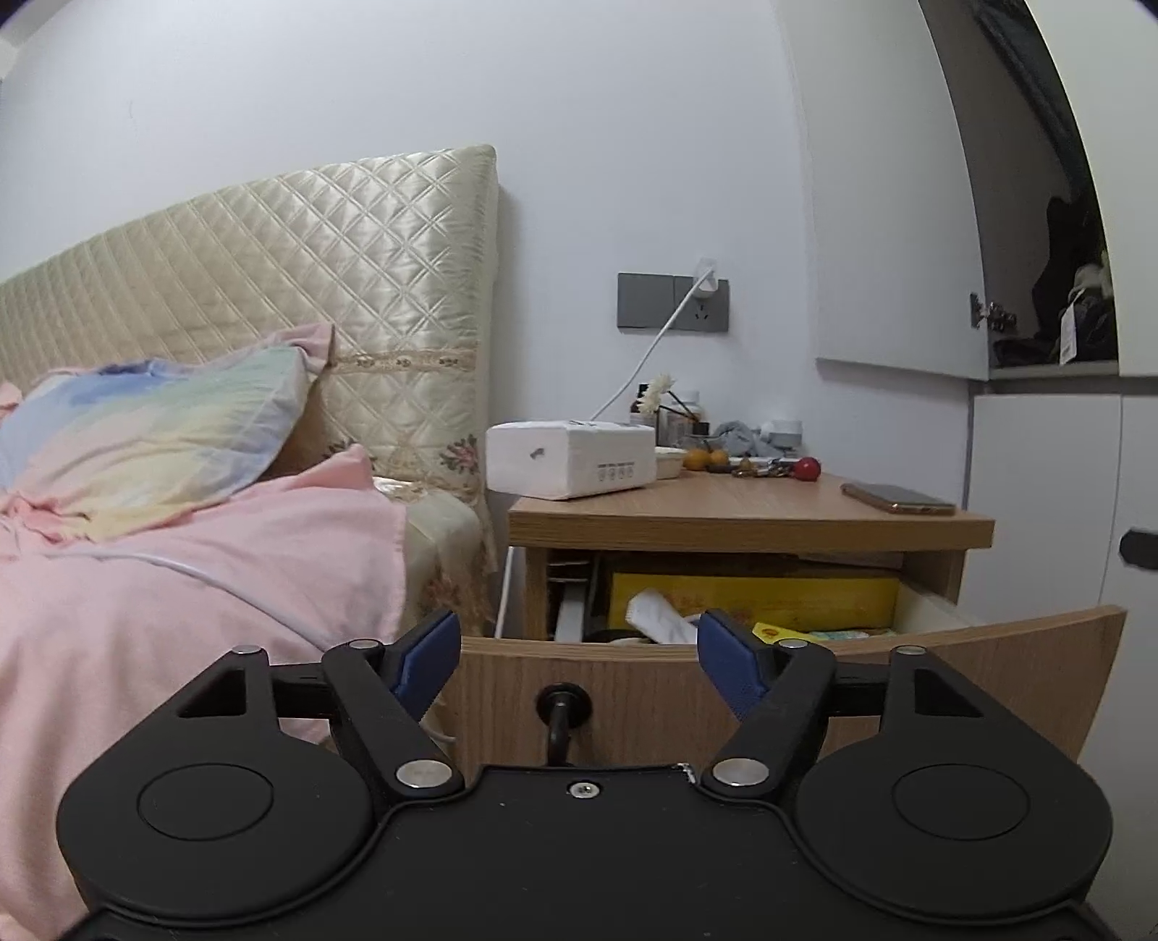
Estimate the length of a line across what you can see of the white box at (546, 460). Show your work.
True span ≈ 15.7 cm
Endpoints: (485, 460), (656, 460)
Apparent span = 656 − 485 = 171 px
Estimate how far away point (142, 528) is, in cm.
29.3
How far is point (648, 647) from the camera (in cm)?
21.8
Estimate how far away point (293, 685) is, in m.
0.085
